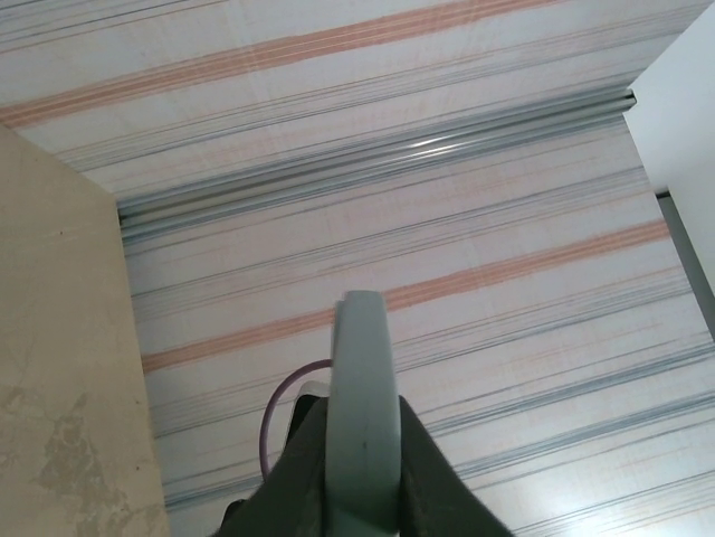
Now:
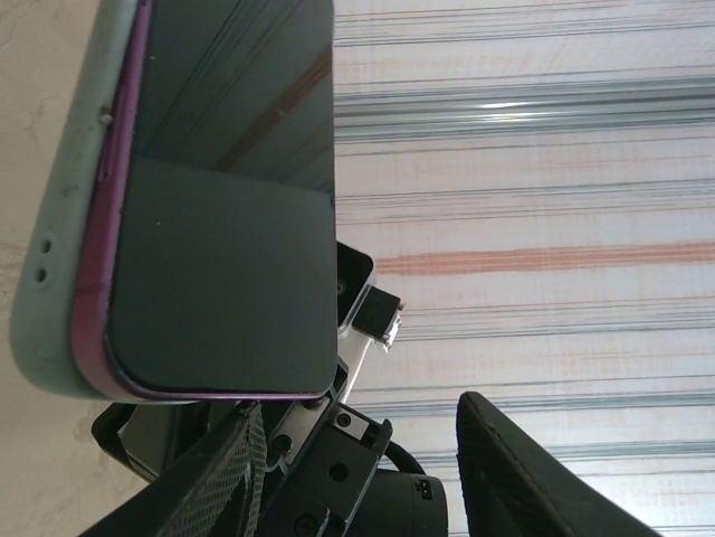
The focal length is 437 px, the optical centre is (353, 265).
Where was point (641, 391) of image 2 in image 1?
[586, 378]
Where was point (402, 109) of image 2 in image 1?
[322, 166]
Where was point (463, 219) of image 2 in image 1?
[398, 256]
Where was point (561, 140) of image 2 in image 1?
[470, 166]
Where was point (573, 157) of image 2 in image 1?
[484, 179]
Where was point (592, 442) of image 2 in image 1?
[553, 435]
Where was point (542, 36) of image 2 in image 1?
[430, 88]
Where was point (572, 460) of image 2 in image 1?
[539, 455]
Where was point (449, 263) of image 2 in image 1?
[394, 299]
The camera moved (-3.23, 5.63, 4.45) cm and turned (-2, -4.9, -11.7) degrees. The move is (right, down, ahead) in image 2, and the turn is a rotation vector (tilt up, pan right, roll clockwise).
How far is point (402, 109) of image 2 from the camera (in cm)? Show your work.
Match in image 1: (322, 166)
Lens distortion: small
Corrected for the turn = (322, 166) rotated by (2, 4.9, 11.7) degrees = (382, 150)
Parallax in y = 150 - 109 = 41 px
Pixels from centre = 150 - 265 = -115 px
Depth = (focal length × move down - pixels from centre × move ahead) / parallax = (437 × 5.63 - (-115) × 4.45) / 41 = (2460.31 - (-511.75)) / 41 = 2972.06 / 41 = 72.5 cm
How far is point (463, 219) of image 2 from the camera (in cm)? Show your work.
Match in image 1: (398, 256)
Lens distortion: small
Corrected for the turn = (398, 256) rotated by (2, 4.9, 11.7) degrees = (438, 254)
Parallax in y = 254 - 219 = 35 px
Pixels from centre = 254 - 265 = -11 px
Depth = (focal length × move down - pixels from centre × move ahead) / parallax = (437 × 5.63 - (-11) × 4.45) / 35 = (2460.31 - (-48.95)) / 35 = 2509.26 / 35 = 71.7 cm
